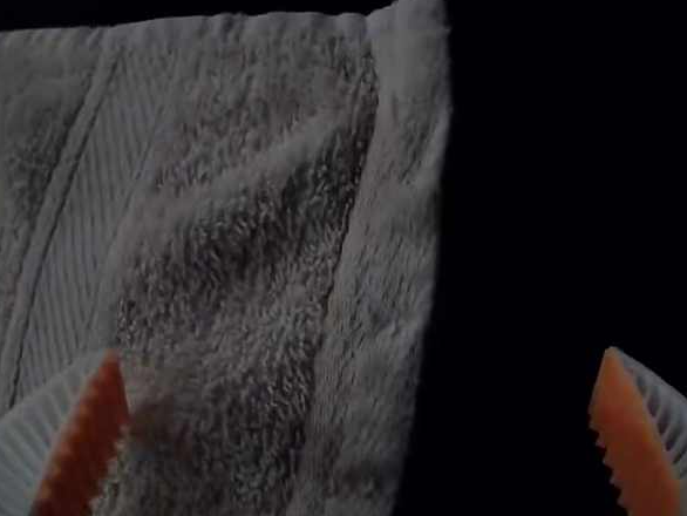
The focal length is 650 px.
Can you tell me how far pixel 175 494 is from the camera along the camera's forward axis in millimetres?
115

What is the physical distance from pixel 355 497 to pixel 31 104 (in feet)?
0.411

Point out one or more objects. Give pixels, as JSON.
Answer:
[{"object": "flat woven band", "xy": [72, 230]}]

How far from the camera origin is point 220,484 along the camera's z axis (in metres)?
0.116

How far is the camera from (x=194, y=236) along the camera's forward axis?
130mm

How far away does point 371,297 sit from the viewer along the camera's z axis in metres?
0.125

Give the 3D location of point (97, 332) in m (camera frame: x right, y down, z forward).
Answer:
(-0.052, 0.015, 0.126)

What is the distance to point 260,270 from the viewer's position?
12.8cm

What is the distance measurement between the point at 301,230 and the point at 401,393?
0.038 m

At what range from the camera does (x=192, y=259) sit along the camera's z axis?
0.129 meters

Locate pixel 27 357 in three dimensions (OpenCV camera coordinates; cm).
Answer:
(-7.0, 2.2, 12.6)

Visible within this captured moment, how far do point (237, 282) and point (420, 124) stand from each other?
0.050m

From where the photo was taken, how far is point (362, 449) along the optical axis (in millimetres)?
116

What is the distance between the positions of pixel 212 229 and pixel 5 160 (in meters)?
0.065

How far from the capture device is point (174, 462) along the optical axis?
0.383 feet
